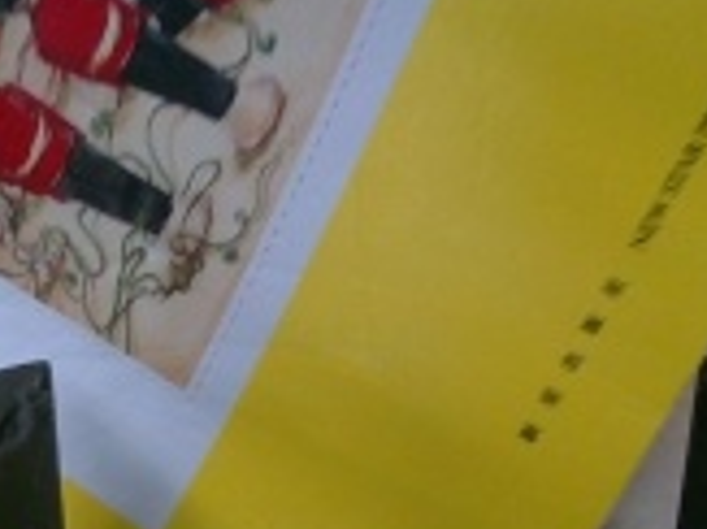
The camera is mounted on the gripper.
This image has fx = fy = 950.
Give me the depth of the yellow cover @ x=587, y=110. About 9.5 cm from the camera.
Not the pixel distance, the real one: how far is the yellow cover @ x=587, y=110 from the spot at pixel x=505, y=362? My estimate is 2.6 cm.
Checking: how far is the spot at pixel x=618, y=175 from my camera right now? Estimated at 9.4 cm.
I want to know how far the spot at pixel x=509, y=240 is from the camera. It's 9.7 cm away.
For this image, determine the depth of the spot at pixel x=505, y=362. Looks like 9.6 cm.
